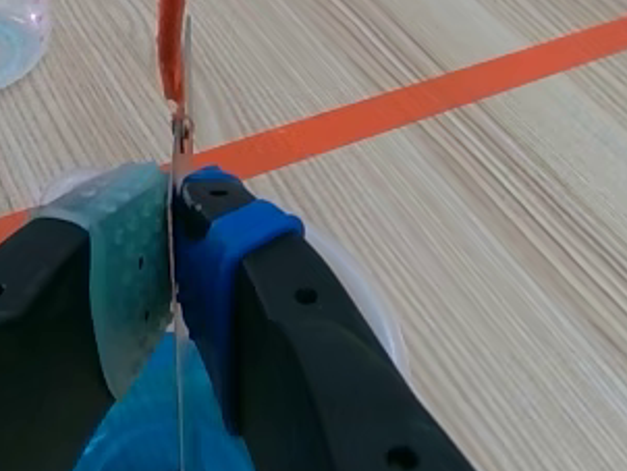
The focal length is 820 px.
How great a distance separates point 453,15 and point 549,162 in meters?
0.10

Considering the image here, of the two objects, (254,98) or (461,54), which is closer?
(254,98)

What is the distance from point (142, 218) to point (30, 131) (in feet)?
0.71

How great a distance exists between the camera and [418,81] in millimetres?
356

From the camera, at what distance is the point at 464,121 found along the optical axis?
0.34 m

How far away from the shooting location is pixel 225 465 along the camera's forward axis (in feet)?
0.74

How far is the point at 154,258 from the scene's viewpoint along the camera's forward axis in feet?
0.39

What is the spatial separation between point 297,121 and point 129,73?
0.07 meters

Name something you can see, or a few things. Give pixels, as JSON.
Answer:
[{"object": "plate", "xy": [181, 374]}]

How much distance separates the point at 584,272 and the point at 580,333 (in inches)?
1.04

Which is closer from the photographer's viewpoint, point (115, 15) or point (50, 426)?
point (50, 426)

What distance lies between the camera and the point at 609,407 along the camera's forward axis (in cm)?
26.8

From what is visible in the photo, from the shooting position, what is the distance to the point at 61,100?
0.32 m

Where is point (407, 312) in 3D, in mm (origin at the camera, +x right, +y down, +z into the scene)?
(31, 26, 281)

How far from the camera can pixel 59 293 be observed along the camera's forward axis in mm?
92

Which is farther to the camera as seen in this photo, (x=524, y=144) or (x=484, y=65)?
(x=484, y=65)

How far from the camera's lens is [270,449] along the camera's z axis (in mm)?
91

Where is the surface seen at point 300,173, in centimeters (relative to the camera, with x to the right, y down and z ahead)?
(-0.6, -2.4, 31.4)
